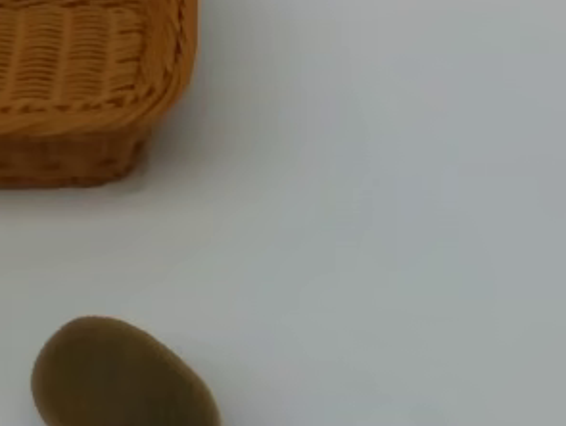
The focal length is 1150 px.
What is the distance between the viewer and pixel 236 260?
526 millimetres

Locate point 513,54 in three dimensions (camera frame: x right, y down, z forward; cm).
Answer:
(12.2, -8.4, 63.5)

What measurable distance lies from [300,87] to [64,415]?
0.26 metres

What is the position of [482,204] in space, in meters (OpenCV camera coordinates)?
(0.093, -0.004, 0.550)

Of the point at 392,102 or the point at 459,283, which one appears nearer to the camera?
the point at 459,283

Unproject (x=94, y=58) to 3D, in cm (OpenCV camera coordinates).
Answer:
(-10.4, -8.5, 63.8)

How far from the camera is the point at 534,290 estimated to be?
509mm

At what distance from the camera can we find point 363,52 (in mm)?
641

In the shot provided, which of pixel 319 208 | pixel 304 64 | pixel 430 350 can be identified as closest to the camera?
pixel 430 350

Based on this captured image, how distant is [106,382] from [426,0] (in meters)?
0.34

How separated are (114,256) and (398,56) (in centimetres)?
20.5

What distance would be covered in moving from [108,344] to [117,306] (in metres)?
0.07

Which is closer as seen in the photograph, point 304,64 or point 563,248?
point 563,248

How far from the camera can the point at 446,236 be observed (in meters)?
0.54

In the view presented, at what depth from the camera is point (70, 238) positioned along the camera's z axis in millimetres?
539

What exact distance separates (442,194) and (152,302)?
0.489ft

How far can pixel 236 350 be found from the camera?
0.49 metres

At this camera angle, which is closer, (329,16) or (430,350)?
(430,350)

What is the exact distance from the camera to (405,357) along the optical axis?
0.48 m

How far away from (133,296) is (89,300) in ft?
0.07

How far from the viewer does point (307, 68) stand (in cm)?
63.2

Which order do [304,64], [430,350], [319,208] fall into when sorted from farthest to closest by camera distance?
[304,64]
[319,208]
[430,350]

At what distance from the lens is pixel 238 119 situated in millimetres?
602
